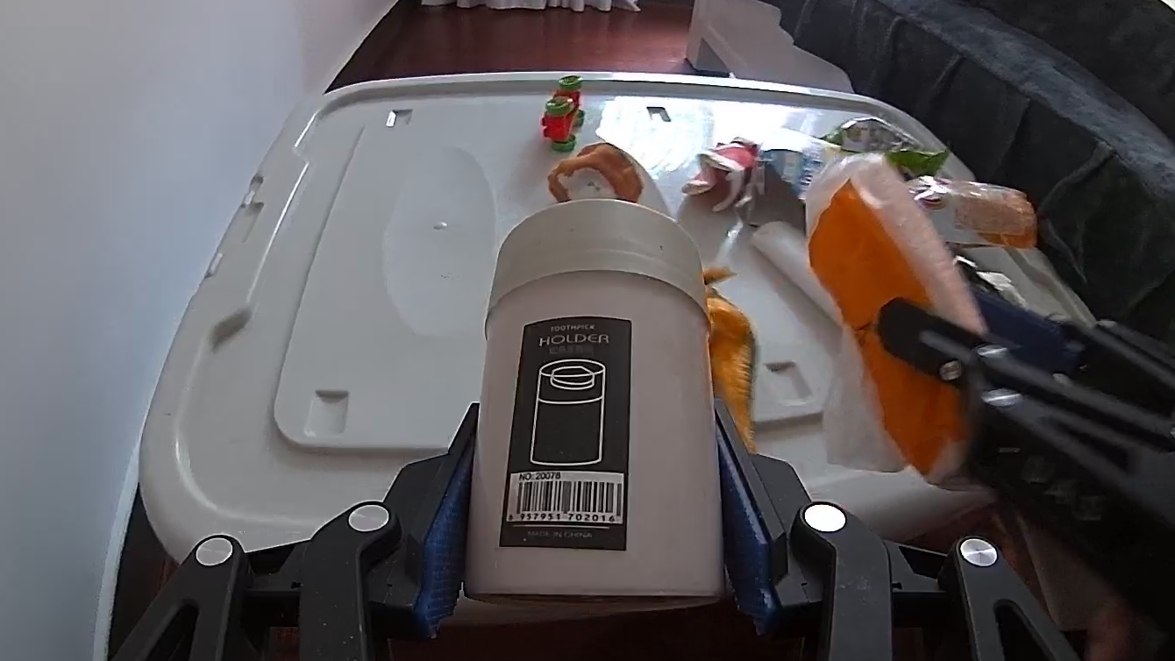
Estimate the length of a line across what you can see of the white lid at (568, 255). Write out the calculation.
True size ~ 4.4 cm
Edge pixels: (497, 257), (698, 252)
Size in pixels = sqrt((698 - 497)**2 + (257 - 252)**2) = 201 px
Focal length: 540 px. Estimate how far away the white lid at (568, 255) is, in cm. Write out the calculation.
Distance = focal length * true size / size in pixels = 540 * 4.4 / 201 = 11.8 cm
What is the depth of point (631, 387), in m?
0.09
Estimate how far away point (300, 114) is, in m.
0.41
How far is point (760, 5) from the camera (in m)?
1.00
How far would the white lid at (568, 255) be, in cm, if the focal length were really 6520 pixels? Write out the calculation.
Distance = focal length * true size / size in pixels = 6520 * 4.4 / 201 = 142.7 cm
